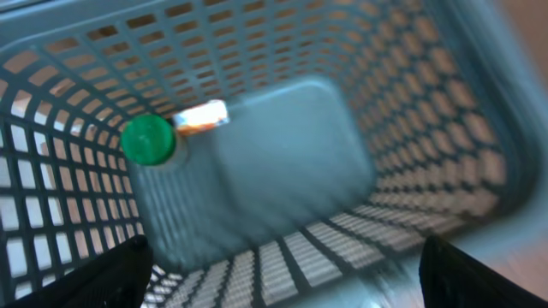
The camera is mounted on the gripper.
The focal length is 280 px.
Pulling the grey basket at [113, 60] toward the side edge of the photo it's farthest from: left or right? Answer: right
Scanning the photo from its left edge to its right, does the centre come after or before the grey basket at [113, 60]? Answer: after
If this photo were rotated 90 degrees clockwise, would the green lid end up nearer the top or bottom? Answer: top
